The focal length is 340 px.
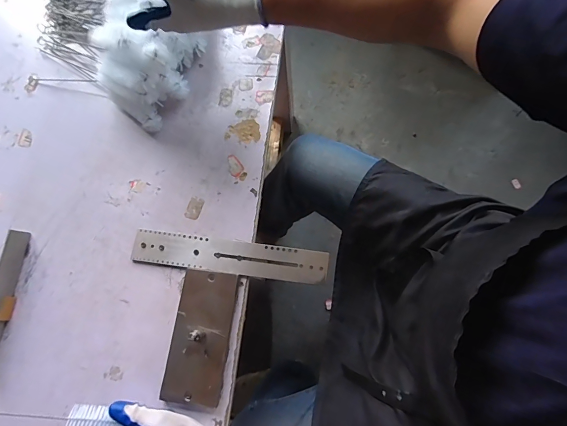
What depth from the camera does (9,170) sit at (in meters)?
0.577

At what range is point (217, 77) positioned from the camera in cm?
59.7

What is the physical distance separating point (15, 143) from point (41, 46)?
19.7cm

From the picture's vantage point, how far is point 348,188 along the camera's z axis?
1.935 ft

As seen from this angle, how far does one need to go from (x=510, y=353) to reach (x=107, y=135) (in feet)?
2.030

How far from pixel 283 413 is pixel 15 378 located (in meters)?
0.400

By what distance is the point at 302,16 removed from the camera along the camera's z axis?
38.5cm

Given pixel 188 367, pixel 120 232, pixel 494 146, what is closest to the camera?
pixel 188 367

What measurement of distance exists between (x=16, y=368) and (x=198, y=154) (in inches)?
16.38

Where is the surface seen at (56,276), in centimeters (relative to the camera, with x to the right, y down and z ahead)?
(-35.6, 9.9, 52.8)

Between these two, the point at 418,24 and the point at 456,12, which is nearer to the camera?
the point at 456,12

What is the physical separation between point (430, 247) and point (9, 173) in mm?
712

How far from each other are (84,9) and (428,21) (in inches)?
23.94

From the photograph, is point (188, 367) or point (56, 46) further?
point (56, 46)

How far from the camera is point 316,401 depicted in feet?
1.767

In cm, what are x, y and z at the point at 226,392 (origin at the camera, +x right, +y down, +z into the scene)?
(-7.9, 24.9, 46.8)

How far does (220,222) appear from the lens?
53.0cm

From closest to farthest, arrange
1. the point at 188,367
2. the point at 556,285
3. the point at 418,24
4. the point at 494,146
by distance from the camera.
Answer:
1. the point at 556,285
2. the point at 418,24
3. the point at 188,367
4. the point at 494,146

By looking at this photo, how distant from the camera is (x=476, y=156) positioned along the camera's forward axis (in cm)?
124.6

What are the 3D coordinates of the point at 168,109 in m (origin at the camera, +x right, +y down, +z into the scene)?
(-0.197, -0.178, 0.579)

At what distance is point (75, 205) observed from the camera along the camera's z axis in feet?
1.814

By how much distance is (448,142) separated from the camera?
1282mm
